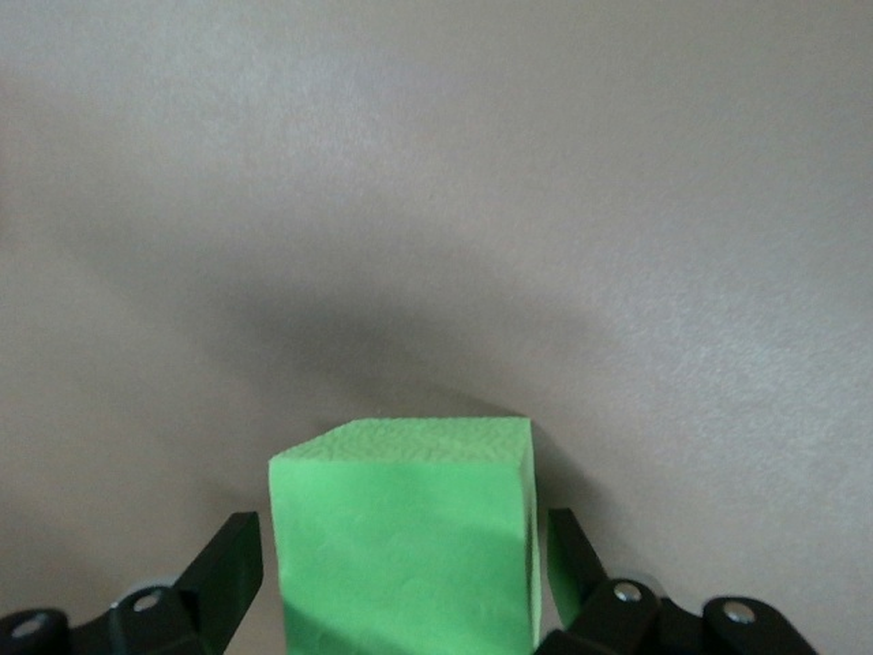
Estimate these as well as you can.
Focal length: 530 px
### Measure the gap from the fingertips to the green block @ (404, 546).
Approx. 5.0 cm

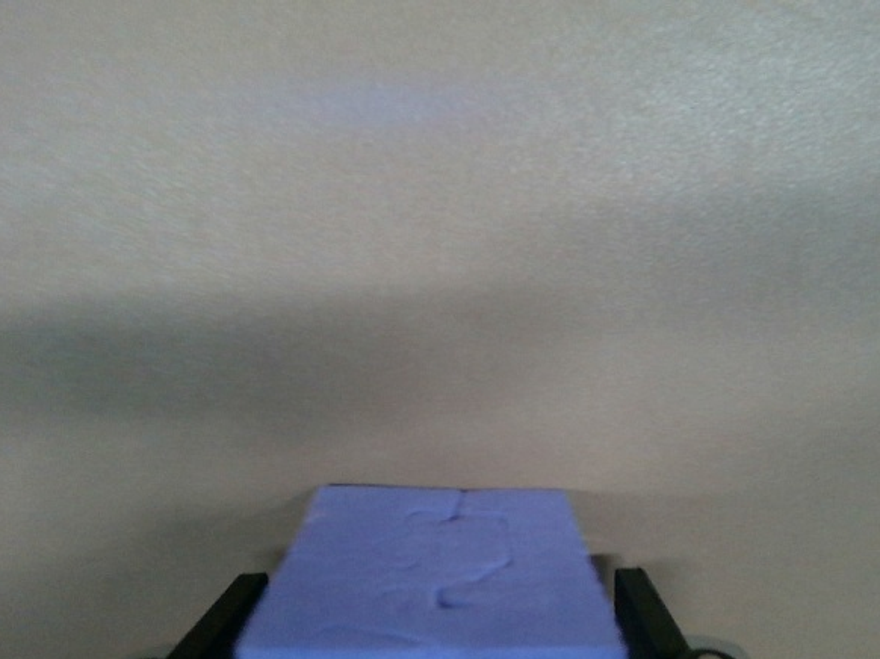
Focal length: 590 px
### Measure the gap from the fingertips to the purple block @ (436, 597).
Approx. 5.7 cm

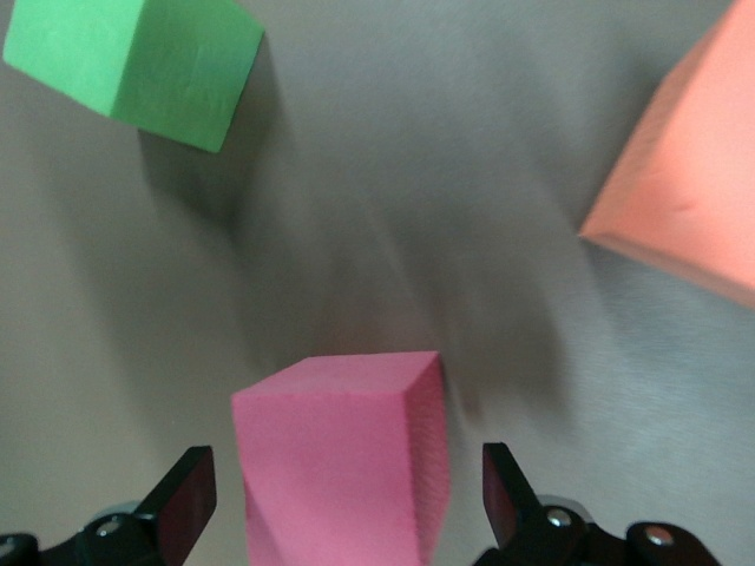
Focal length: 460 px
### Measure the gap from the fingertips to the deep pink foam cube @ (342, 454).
Approx. 3.8 cm

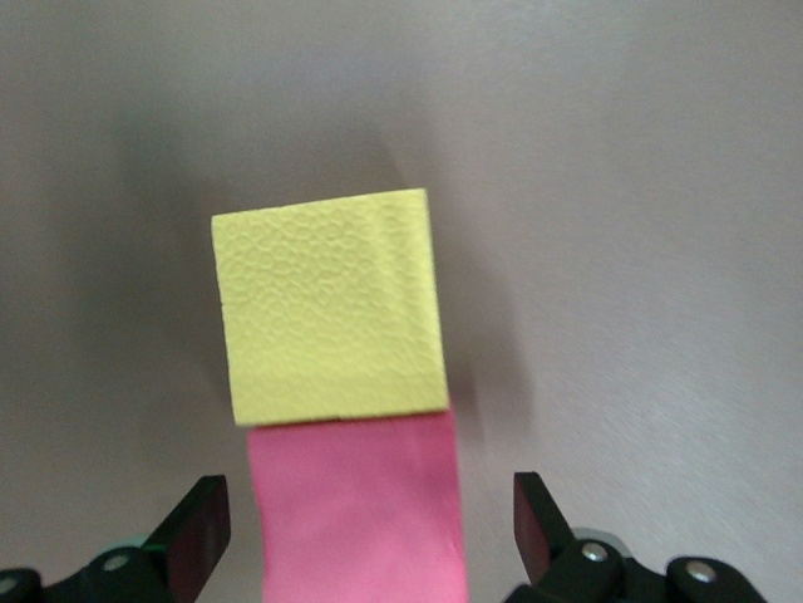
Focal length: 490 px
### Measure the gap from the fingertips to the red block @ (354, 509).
Approx. 2.6 cm

